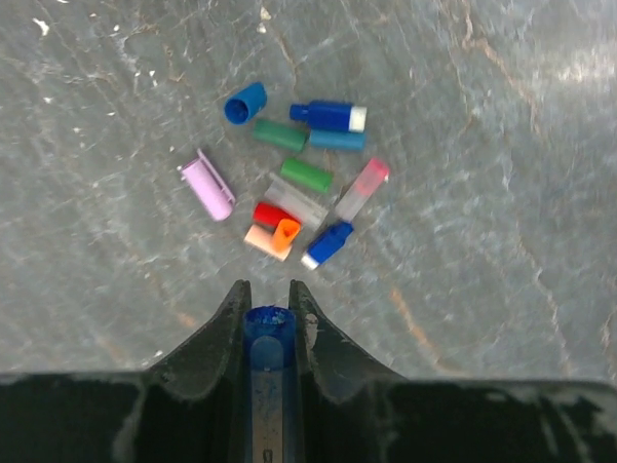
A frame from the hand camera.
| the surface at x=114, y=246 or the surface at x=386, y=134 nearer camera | surface at x=386, y=134 |
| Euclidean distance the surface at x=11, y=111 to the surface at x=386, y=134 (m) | 0.255 |
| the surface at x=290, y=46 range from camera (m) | 0.237 |
